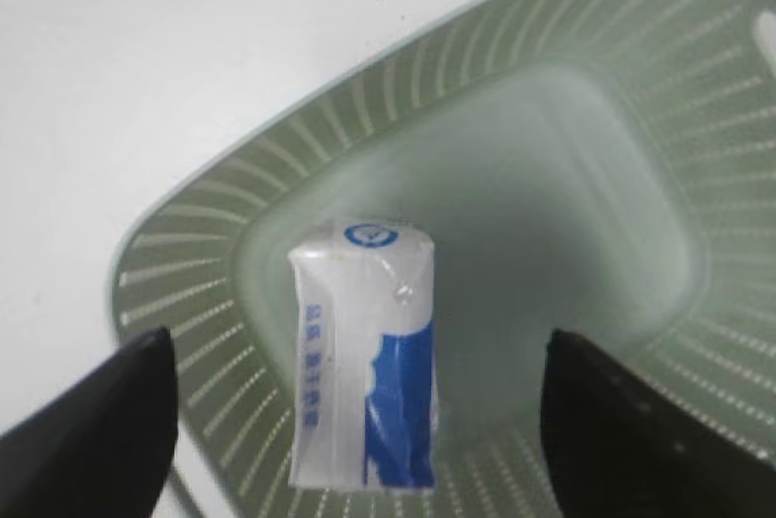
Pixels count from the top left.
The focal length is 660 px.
longest side of the milk @ 362,359 - 6.9 centimetres
the milk @ 362,359_width - 3.5 centimetres
the milk @ 362,359 ↔ the basket @ 561,61 distance - 15.8 centimetres
the milk @ 362,359/the basket @ 561,61 closer to camera - the milk
